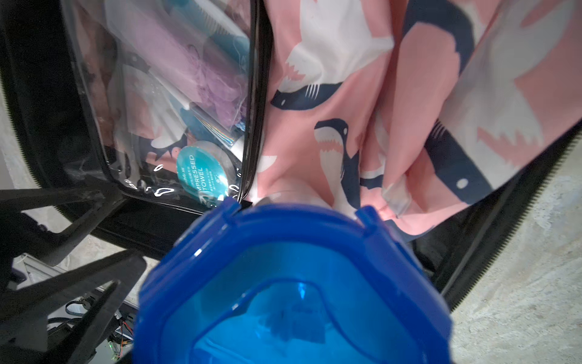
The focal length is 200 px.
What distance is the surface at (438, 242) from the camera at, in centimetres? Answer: The surface at (438, 242) sits 14.6 cm from the camera.
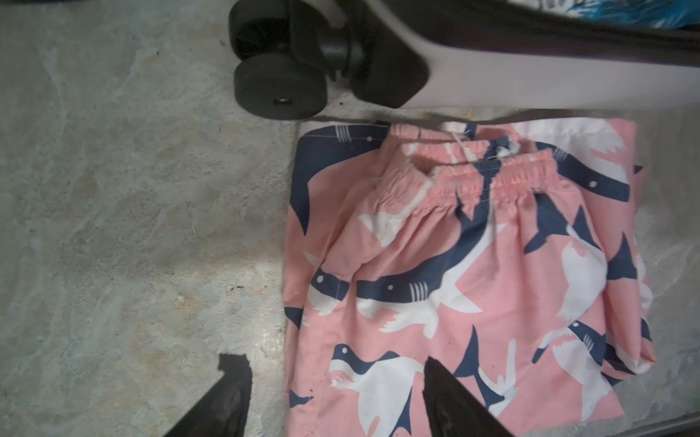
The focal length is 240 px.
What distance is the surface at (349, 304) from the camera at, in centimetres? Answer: The surface at (349, 304) sits 16.3 cm from the camera.
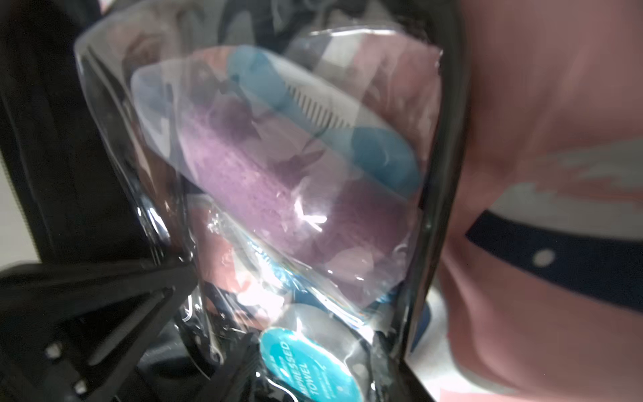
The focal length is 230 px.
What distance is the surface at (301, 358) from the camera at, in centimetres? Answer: The surface at (301, 358) sits 10.4 cm from the camera.
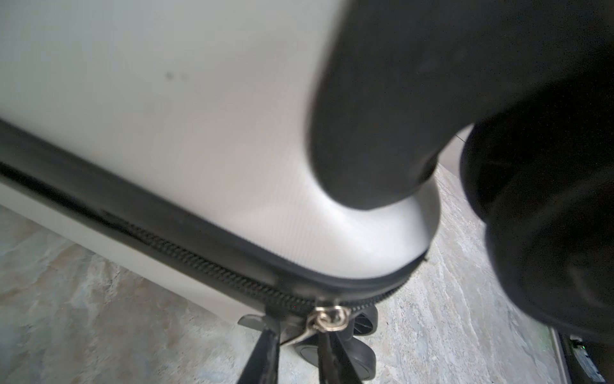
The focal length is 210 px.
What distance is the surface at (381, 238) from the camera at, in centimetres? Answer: The surface at (381, 238) sits 6.1 cm from the camera.
